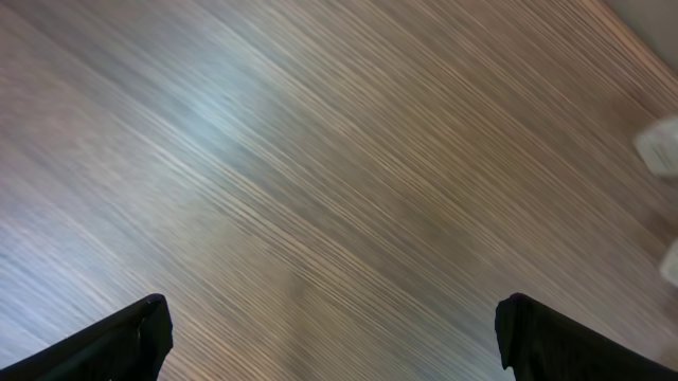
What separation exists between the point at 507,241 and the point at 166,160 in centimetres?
23.6

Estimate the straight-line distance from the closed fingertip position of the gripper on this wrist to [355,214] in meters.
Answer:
0.137

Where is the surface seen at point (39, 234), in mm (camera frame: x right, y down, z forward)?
(-190, 27, 214)

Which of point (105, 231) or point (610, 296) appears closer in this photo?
point (105, 231)

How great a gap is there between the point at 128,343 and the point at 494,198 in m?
0.225

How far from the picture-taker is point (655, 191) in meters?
0.248

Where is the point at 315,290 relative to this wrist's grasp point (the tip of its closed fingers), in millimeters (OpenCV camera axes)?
(-16, 32, 132)

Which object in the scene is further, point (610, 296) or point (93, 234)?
point (610, 296)

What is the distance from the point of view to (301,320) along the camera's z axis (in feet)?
0.741

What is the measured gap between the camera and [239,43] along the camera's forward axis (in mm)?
227

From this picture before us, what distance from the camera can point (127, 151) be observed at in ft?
0.719

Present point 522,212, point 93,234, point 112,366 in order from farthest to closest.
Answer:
point 522,212, point 93,234, point 112,366

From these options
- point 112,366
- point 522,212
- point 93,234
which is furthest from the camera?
point 522,212

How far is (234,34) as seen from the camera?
226 millimetres

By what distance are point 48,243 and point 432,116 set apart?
0.860 feet

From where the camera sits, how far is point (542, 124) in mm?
242

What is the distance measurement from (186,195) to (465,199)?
0.186 meters

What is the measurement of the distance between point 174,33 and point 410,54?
15.7cm

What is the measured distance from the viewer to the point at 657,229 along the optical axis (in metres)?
0.247

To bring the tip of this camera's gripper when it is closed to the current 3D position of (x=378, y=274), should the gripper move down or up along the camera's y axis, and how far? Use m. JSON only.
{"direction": "down", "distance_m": 0.022}

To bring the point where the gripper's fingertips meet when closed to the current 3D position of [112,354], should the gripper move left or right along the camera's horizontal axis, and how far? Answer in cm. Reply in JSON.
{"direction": "left", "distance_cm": 4.7}

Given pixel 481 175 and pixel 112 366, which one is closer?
pixel 112 366

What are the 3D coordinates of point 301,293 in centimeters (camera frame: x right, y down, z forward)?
(-2.6, 6.7, 22.6)

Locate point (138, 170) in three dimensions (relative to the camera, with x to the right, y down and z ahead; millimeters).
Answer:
(-130, -13, 220)

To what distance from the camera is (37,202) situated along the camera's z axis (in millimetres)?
214

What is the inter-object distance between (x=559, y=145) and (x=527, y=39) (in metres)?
0.079

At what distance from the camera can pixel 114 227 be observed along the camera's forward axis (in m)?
0.218
